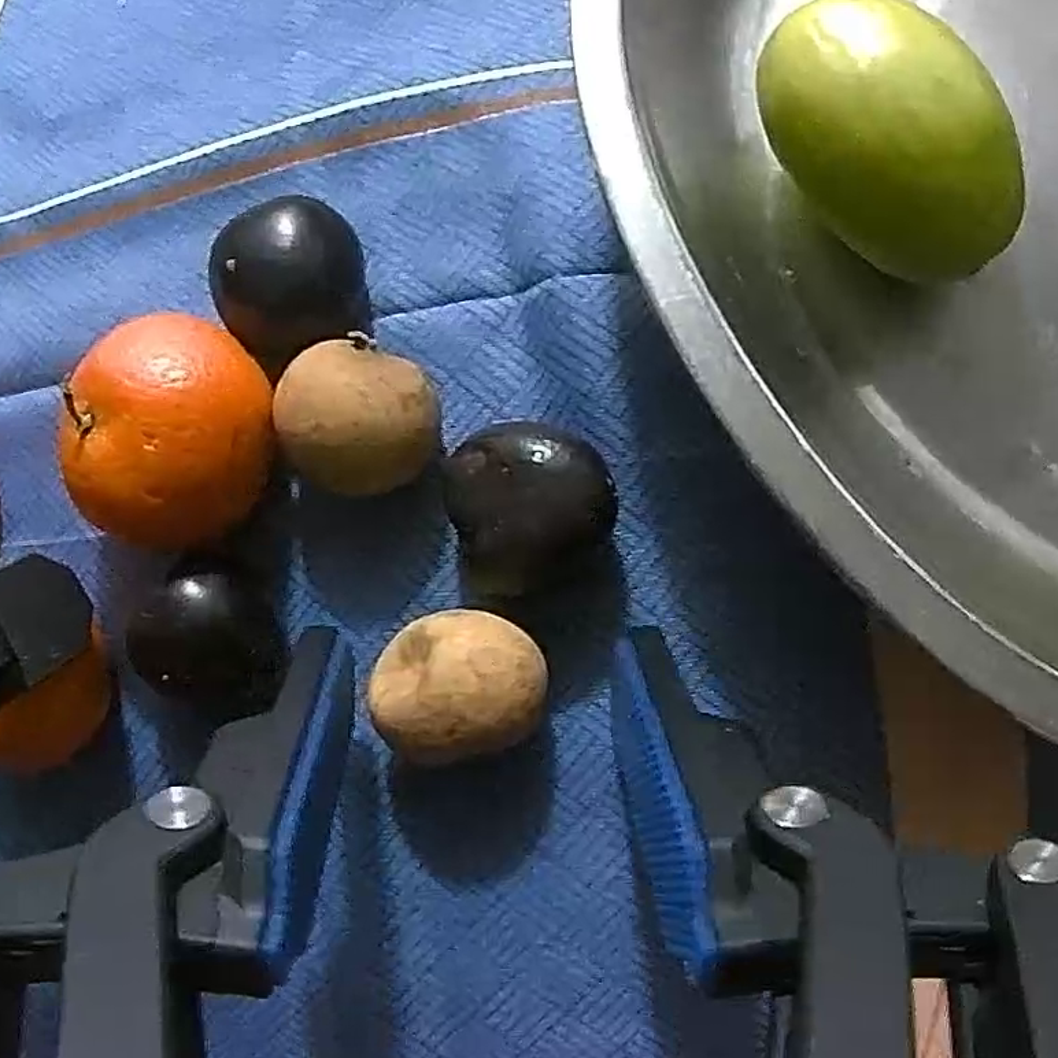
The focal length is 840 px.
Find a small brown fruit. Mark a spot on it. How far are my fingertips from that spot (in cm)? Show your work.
Where the fingertips would meet: at (481, 666), depth ~ 12.9 cm
Small brown fruit: at (459, 683), depth ~ 11.3 cm
Ahead = object depth - fingertip depth = 11.3 - 12.9 = -1.6 cm
Right of the fingertips ~ -0.3 cm
Down from the fingertips ~ -0.2 cm
Total distance = sqrt(ahead**2 + right**2 + down**2) = sqrt((-1.6)**2 + (-0.3)**2 + (-0.2)**2) = 1.6 cm
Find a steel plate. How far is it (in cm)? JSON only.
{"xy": [753, 370], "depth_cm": 10.4}
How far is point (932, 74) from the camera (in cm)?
10.2
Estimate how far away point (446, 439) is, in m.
0.142
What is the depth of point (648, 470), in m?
0.134
